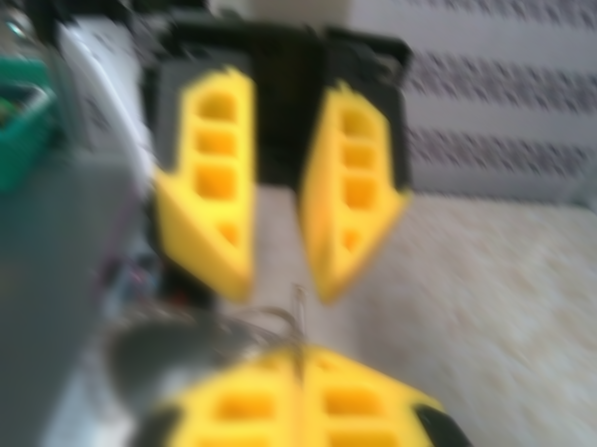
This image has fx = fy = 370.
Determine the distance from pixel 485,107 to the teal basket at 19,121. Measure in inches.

29.9 in

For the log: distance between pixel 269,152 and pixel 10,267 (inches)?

17.8 in

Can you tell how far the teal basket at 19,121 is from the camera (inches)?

20.2 in

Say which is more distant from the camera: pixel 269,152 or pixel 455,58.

pixel 455,58

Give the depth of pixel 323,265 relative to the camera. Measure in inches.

4.1 in

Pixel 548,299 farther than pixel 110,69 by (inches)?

5.9 in

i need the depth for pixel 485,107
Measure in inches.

26.3 in

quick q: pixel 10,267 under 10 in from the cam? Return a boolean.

false

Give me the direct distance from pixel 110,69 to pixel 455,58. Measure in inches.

20.9 in

